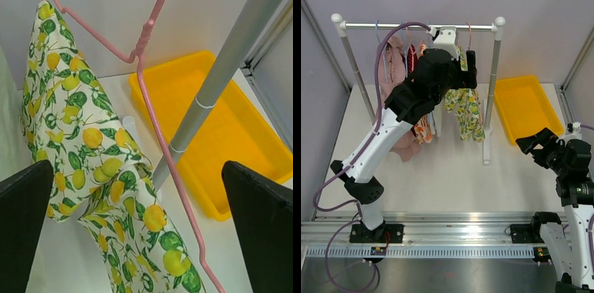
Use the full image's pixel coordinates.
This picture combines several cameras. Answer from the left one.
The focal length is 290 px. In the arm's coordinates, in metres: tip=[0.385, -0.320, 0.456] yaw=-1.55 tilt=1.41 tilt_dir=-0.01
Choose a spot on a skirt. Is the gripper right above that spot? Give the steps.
Skirt: pixel (90, 143)
Where the gripper would land: (102, 243)
Error right in the picture ~ -0.026 m
Error up in the picture ~ 0.067 m
Picture right, in the arm's axes = (cos(yaw), sin(yaw)) = (cos(-1.55), sin(-1.55)) = (0.021, -1.000)
Picture up, in the arm's axes = (-sin(yaw), cos(yaw)) = (1.000, 0.021)
Move = error right * picture right + error up * picture up = -0.026 * (0.021, -1.000) + 0.067 * (1.000, 0.021) = (0.066, 0.027) m
New position = tip + move = (0.385, -0.320) + (0.066, 0.027) = (0.451, -0.293) m
Length of the move = sqrt(0.066**2 + 0.027**2) = 0.071 m
Lined up (within 0.02 m)? 0.071 >= 0.02, so no
